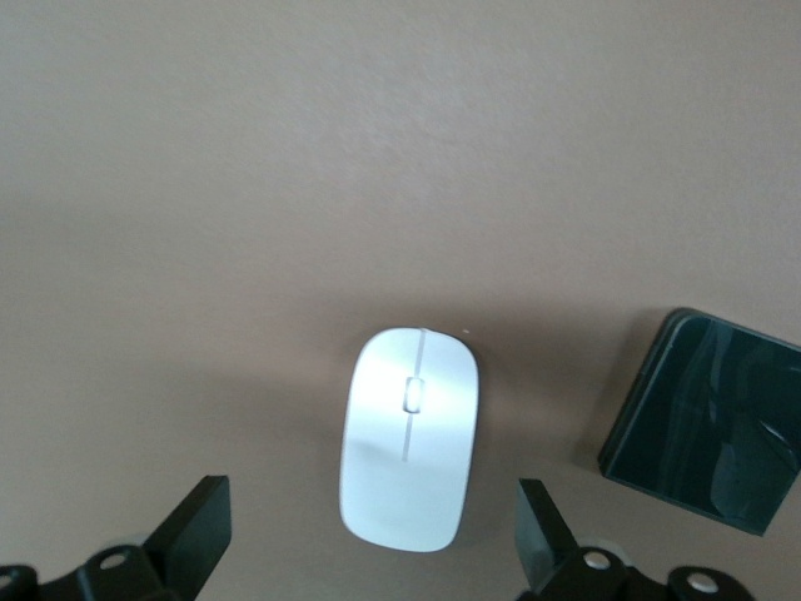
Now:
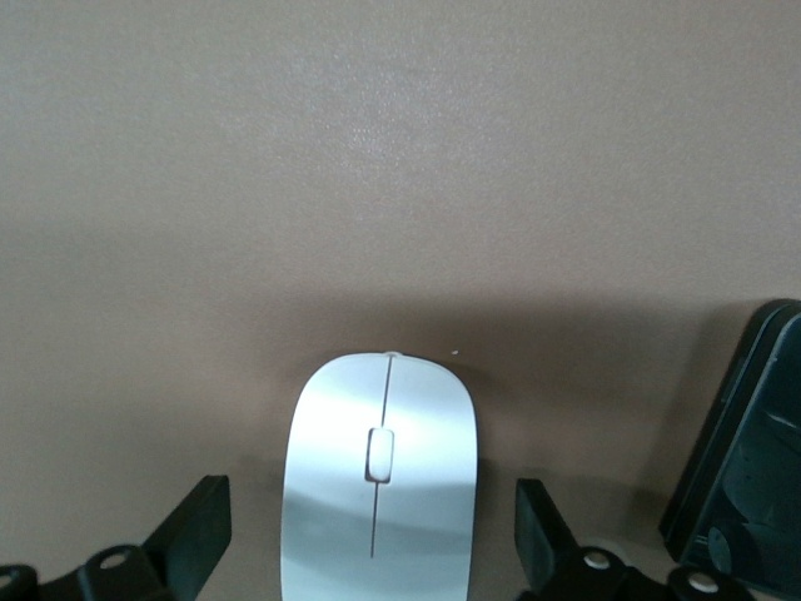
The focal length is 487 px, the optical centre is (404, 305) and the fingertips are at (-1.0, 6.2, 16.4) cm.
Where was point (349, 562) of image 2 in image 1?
[388, 474]
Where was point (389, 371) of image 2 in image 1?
[422, 341]
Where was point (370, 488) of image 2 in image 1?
[406, 418]
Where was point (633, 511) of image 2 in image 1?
[580, 446]
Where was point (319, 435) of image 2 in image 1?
[373, 383]
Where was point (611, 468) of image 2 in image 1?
[566, 418]
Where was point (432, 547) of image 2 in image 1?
[443, 471]
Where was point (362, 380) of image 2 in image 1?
[404, 346]
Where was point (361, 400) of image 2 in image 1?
[402, 359]
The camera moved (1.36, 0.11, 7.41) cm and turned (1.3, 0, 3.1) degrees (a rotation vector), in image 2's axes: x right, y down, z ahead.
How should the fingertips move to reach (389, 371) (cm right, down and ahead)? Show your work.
Match in image 1: (422, 341)
Lens distortion: small
Corrected for the turn = (422, 341) rotated by (-1.3, 0, -3.1) degrees = (424, 351)
Parallax in x = 424 - 389 = 35 px
Pixels from centre = 424 - 404 = 20 px
Depth = (focal length × move right - pixels from centre × move ahead) / parallax = (487 × 1.36 - 20 × 7.41) / 35 = (662.32 - 148.2) / 35 = 514.12 / 35 = 14.7 cm
Right of the camera = (x - centre x) × depth / focal length = (389 - 404) × 14.7 / 487 = -0.5 cm
Down from the camera = (y - centre y) × depth / focal length = (371 - 305) × 14.7 / 487 = 2.0 cm
From the fingertips = (right, down, depth) - fingertips = (-0.5, 2.0, 14.7) - (-1.0, 6.2, 16.4) = (0.5, -4.2, -1.7) cm
Between the fingers? no
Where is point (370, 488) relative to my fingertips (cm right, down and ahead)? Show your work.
Match in image 1: (406, 418)
Lens distortion: small
Corrected for the turn = (406, 418) rotated by (-1.3, 0, -3.1) degrees = (412, 429)
Parallax in y = 429 - 488 = -59 px
Pixels from centre = 429 - 305 = 124 px
Depth = (focal length × move down - pixels from centre × move ahead) / parallax = (487 × 0.11 - 124 × 7.41) / (-59) = (53.57 - 918.84) / (-59) = -865.27 / (-59) = 14.7 cm
Right of the camera = (x - centre x) × depth / focal length = (370 - 404) × 14.7 / 487 = -1.0 cm
Down from the camera = (y - centre y) × depth / focal length = (488 - 305) × 14.7 / 487 = 5.5 cm
From the fingertips = (right, down, depth) - fingertips = (-1.0, 5.5, 14.7) - (-1.0, 6.2, 16.4) = (0.0, -0.7, -1.7) cm
Between the fingers? yes
